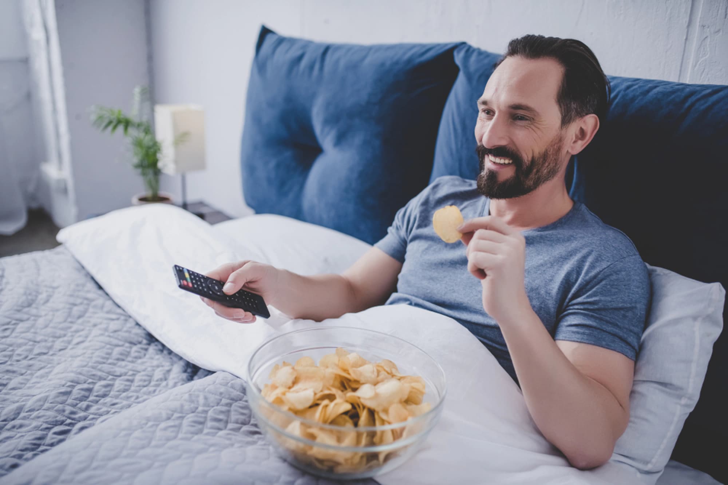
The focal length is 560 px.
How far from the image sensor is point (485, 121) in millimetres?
1050

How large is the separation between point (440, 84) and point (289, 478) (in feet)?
3.27

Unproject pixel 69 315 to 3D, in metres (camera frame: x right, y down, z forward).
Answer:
(-0.60, 0.15, 1.15)

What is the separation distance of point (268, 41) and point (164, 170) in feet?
2.79

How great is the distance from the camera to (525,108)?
975 mm

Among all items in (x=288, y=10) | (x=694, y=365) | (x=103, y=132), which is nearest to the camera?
(x=694, y=365)

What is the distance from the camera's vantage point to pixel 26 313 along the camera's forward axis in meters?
1.13

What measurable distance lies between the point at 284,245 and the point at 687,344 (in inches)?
35.2

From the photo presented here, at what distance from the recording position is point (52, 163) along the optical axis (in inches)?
118

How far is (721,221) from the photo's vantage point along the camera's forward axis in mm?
885

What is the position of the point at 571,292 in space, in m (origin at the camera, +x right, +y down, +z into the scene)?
(0.34, 0.08, 0.92)

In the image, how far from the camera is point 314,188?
1573 millimetres

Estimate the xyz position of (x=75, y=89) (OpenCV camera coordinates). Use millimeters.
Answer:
(-1367, -724, 2662)

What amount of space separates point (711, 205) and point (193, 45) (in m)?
2.30

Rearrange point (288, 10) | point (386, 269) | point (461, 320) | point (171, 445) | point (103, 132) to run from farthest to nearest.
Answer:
1. point (103, 132)
2. point (288, 10)
3. point (386, 269)
4. point (461, 320)
5. point (171, 445)

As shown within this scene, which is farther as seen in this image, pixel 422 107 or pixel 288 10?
pixel 288 10

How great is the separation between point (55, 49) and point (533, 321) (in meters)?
2.67

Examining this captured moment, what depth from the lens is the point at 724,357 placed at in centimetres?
88

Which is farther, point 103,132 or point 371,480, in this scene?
point 103,132

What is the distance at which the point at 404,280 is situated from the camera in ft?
3.86

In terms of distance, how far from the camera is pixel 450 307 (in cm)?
108

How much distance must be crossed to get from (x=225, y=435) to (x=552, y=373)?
45 cm

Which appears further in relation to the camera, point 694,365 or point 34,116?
point 34,116
